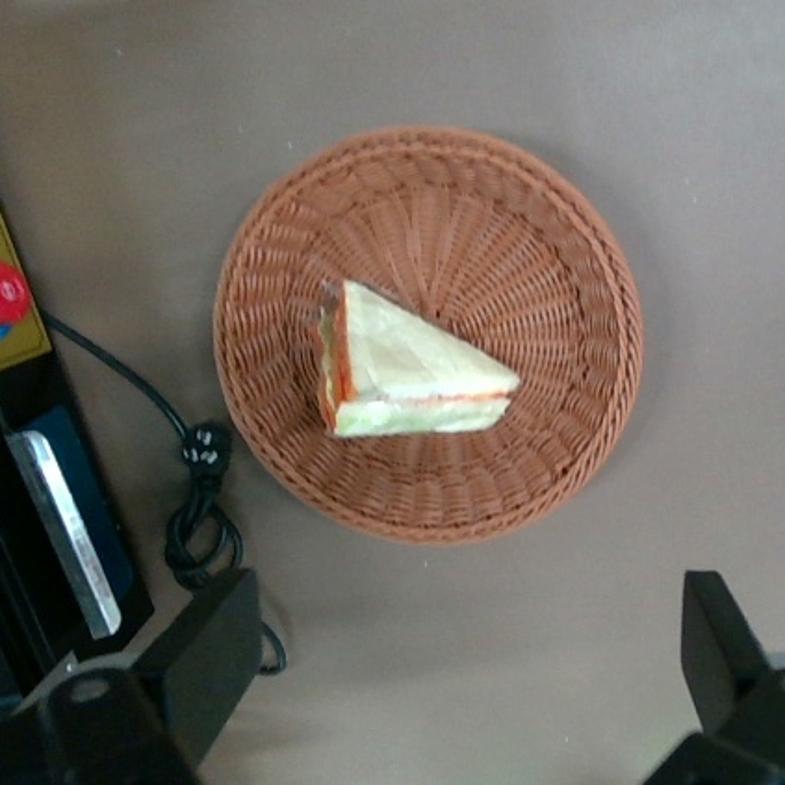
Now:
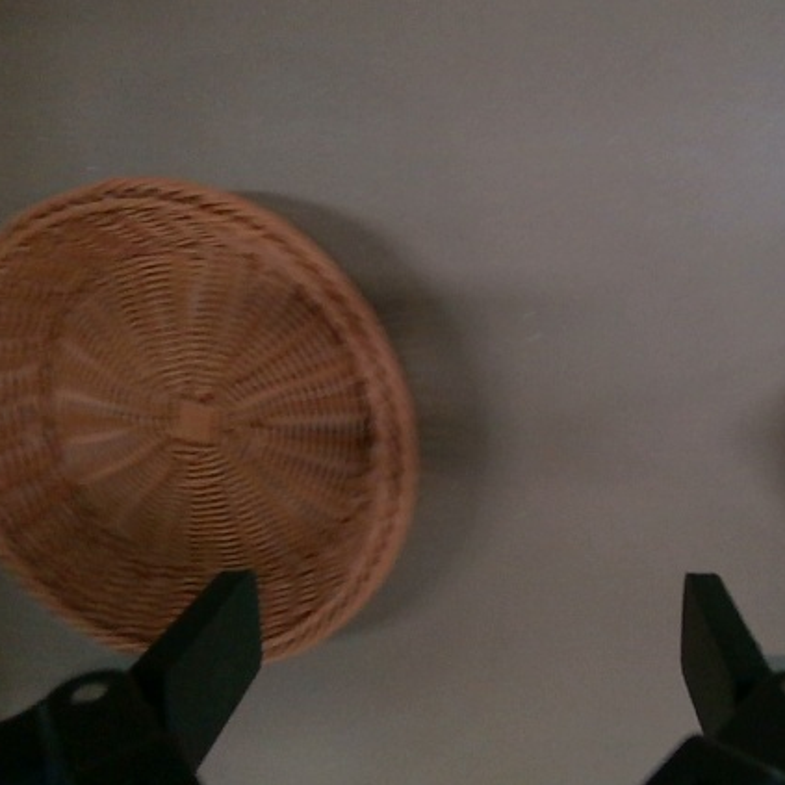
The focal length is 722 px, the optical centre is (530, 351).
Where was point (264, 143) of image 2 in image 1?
[441, 89]
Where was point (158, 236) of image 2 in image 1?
[375, 184]
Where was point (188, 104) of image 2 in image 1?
[369, 70]
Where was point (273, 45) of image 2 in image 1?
[435, 3]
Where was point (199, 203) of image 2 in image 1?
[424, 141]
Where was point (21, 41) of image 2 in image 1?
[211, 49]
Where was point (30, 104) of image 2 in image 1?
[228, 102]
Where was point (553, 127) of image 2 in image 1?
[681, 22]
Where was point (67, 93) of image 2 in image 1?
[259, 84]
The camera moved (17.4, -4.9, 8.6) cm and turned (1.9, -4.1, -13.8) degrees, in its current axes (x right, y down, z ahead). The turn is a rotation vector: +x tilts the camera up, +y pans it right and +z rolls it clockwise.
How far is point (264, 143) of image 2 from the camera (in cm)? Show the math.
Same point in image 1: (441, 89)
Lens distortion: small
Without the rotation = (441, 89) rotated by (-1.9, 4.1, 13.8) degrees = (554, 109)
Shift in x = 554 - 264 = 290 px
Pixels from centre = 554 - 530 = 24 px
Depth = (focal length · move right - pixels from centre · move ahead) / shift = (722 · 17.4 - 24 · 8.6) / 290 = (12562.8 - 206.4) / 290 = 12356.4 / 290 = 42.6 cm
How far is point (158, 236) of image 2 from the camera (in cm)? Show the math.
Same point in image 1: (375, 184)
Lens distortion: small
Without the rotation = (375, 184) rotated by (-1.9, 4.1, 13.8) degrees = (469, 185)
Shift in x = 469 - 158 = 311 px
Pixels from centre = 469 - 530 = -61 px
Depth = (focal length · move right - pixels from centre · move ahead) / shift = (722 · 17.4 - (-61) · 8.6) / 311 = (12562.8 - (-524.6)) / 311 = 13087.4 / 311 = 42.1 cm
